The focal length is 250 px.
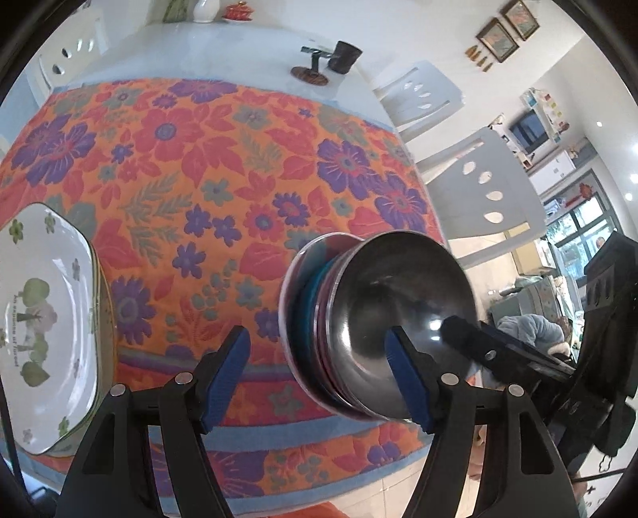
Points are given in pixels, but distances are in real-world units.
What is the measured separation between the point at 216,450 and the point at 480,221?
68.0 centimetres

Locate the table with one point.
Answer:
[223,51]

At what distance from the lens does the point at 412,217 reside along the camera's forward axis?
0.333 metres

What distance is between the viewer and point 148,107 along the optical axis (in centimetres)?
22.6

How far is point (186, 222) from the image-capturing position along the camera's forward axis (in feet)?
0.652

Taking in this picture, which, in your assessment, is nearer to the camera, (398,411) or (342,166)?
(398,411)

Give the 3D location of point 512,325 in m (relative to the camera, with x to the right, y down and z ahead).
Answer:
(1.060, 0.322, 0.983)

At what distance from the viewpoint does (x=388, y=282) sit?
17.0 cm

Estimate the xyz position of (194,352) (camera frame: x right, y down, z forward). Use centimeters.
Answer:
(-9.2, 6.6, 16.2)

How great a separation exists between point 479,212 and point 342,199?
1.519 ft

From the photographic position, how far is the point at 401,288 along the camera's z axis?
170mm

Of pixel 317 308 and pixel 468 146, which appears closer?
pixel 317 308

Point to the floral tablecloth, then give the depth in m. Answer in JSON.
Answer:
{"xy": [223, 167], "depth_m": 0.237}

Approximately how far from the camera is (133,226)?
6.86 inches

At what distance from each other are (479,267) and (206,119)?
2.189 m

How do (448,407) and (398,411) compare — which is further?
(398,411)

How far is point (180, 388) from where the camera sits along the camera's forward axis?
6.4 centimetres

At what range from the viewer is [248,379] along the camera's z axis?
171mm

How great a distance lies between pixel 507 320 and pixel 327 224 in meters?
1.388
